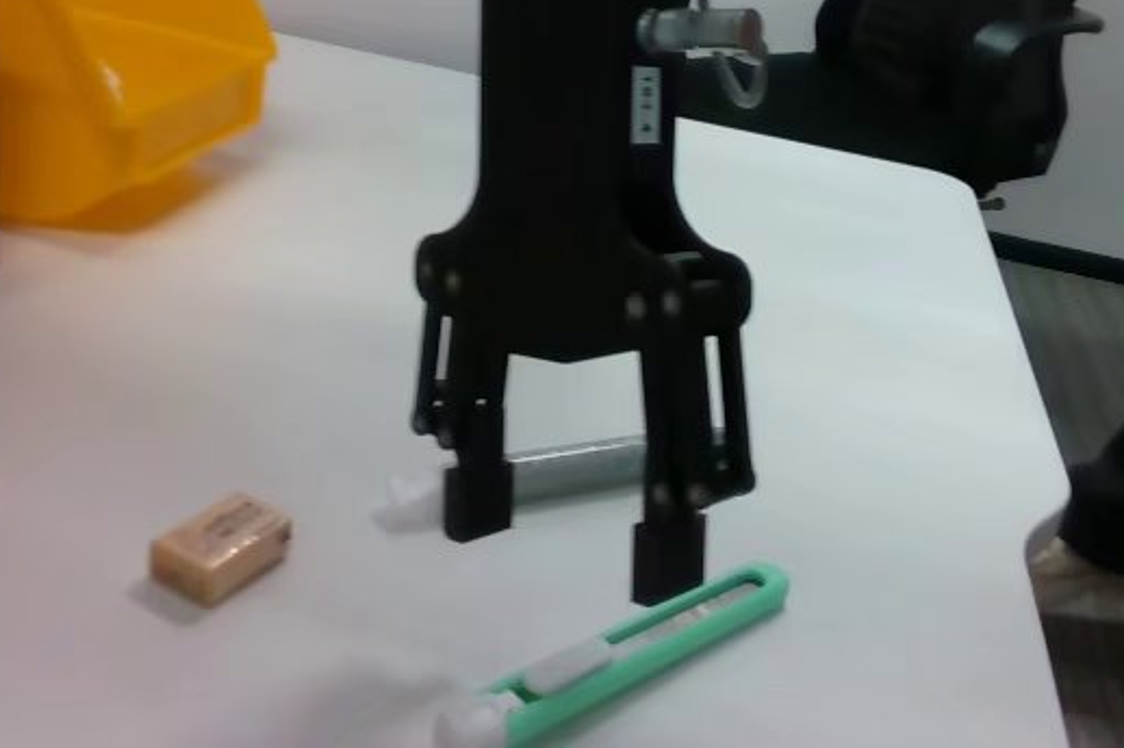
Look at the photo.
If I pad the canvas so the yellow bin at 135,53 ends up centred, which side needs the extra padding, left or right?
Left.
To move the yellow bin at 135,53 to the centre of the picture, should it be slid right or left?
Right.
